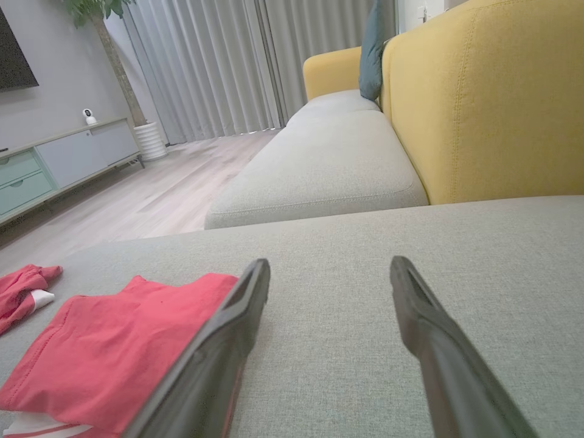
**The spot at pixel x=238, y=416 is it farther from camera than the spot at pixel x=423, y=55? (Y/N)**
N

**Distance of the spot at pixel x=288, y=347 from the lens? Give it in centimeters. Use a full sentence.**
The spot at pixel x=288, y=347 has a depth from the camera of 27.8 centimeters.

**Camera-to-spot at pixel x=373, y=280 range? Give it in centimeters. Use a full sentence.**
By my estimate, the spot at pixel x=373, y=280 is 32.9 centimeters from the camera.

**What is the depth value of the spot at pixel x=195, y=66? Give it in centimeters. Use a full sentence.**
The spot at pixel x=195, y=66 is at a depth of 381.7 centimeters.

**When you look at this photo, can you tell me which of the two, the spot at pixel x=314, y=68 or the spot at pixel x=201, y=112, is positioned farther away from the camera that took it? Use a full sentence.**
Ranking the spot at pixel x=314, y=68 and the spot at pixel x=201, y=112 by depth, the farther comes out as the spot at pixel x=201, y=112.

**what is distance between the spot at pixel x=423, y=55 and the spot at pixel x=238, y=416
Give it in centimeters. Use a full sentence.**
The real-world distance between the spot at pixel x=423, y=55 and the spot at pixel x=238, y=416 is approximately 80.0 centimeters.

